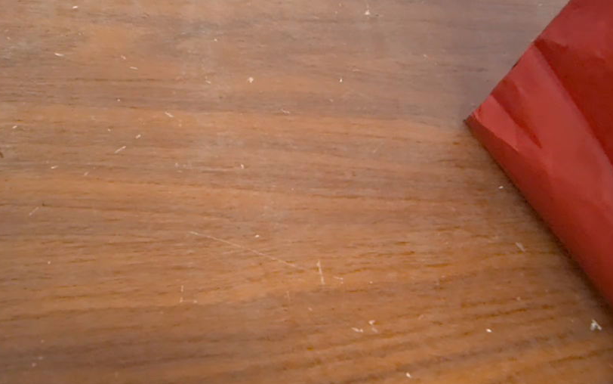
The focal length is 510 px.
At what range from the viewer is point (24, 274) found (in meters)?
0.163

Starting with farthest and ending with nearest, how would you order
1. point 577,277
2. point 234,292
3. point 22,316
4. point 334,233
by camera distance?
point 577,277 → point 334,233 → point 234,292 → point 22,316

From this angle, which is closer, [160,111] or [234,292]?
[234,292]

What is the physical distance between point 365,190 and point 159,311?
0.101 meters

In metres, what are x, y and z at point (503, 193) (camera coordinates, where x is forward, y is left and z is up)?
(0.249, -0.091, -0.001)

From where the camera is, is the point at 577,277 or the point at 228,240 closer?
the point at 228,240

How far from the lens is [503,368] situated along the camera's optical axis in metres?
0.205

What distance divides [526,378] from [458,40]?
0.173 m

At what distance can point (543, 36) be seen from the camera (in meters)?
0.226

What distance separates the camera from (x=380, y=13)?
28.8 centimetres

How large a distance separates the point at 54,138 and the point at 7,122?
0.061 ft

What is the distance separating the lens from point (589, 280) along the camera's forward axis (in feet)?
0.785

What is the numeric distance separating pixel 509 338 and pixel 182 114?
0.159 m

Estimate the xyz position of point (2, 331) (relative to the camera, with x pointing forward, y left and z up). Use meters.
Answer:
(0.153, 0.097, -0.042)

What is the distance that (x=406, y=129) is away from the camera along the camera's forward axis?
25.0cm

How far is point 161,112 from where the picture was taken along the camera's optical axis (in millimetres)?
211

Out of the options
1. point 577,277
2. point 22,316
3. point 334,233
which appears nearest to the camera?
point 22,316

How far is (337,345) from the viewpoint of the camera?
0.614 feet

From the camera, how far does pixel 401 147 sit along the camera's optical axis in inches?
9.58

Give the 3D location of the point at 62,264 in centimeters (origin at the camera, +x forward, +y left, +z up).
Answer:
(16.8, 8.5, -2.4)

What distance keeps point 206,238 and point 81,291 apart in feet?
0.157

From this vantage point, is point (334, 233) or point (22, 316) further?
point (334, 233)

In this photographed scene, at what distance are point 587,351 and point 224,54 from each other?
7.76 inches
